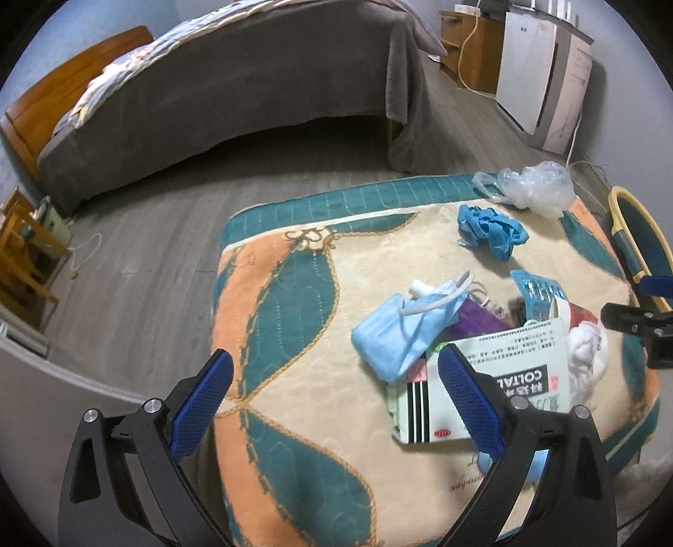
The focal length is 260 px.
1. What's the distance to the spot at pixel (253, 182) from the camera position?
Its depth is about 27 in.
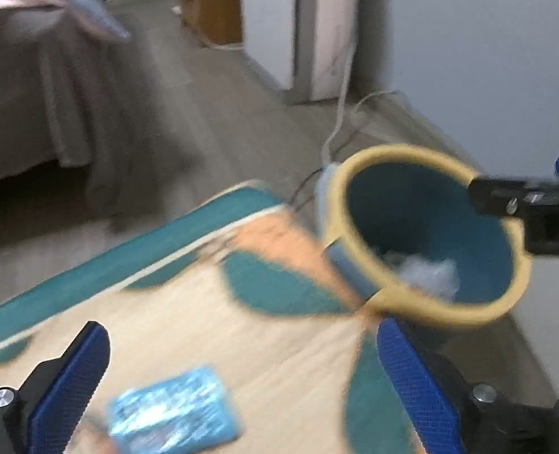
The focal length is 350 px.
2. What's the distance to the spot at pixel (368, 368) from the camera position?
Its depth is about 11 in.
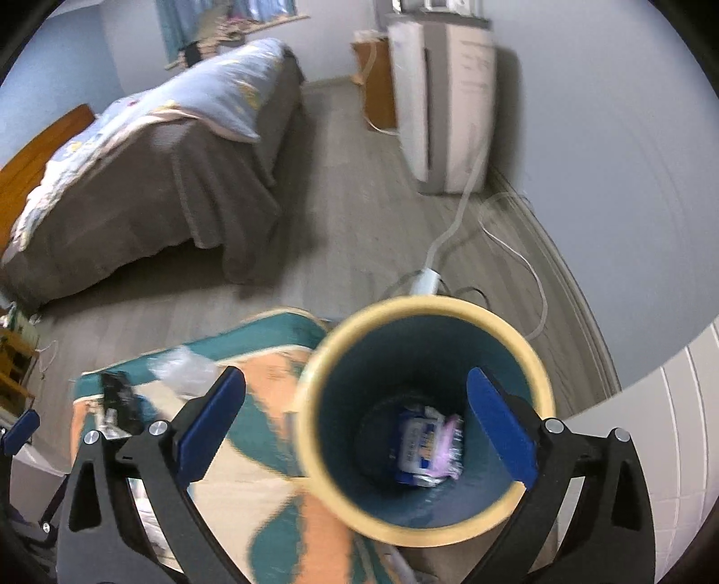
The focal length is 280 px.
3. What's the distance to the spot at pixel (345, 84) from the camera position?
Its depth is about 86 in.
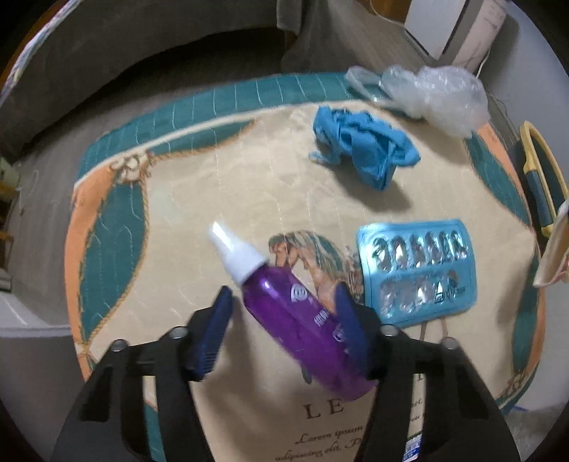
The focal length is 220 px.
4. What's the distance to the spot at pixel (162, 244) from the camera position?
Its depth is about 5 in.
